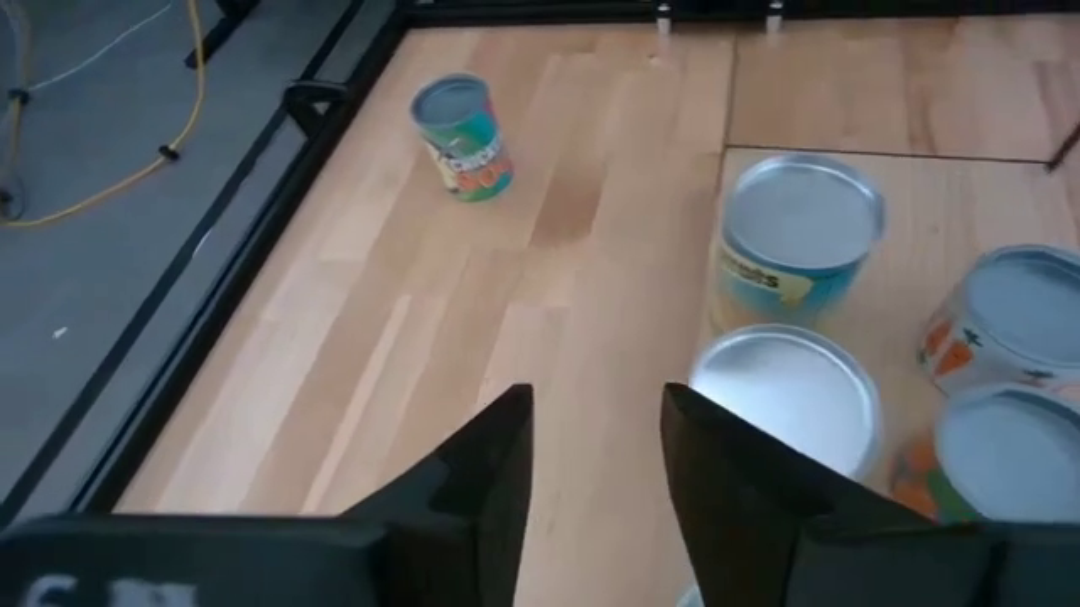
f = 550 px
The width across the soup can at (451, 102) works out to 61 mm.
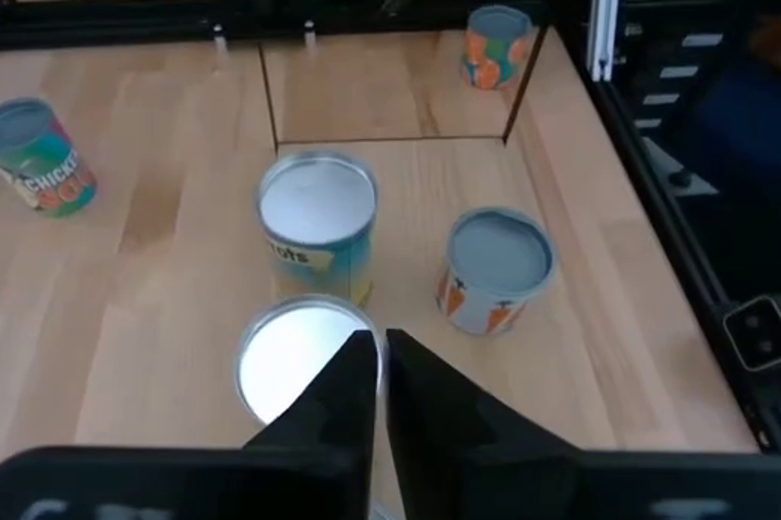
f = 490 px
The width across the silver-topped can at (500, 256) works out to 58 mm.
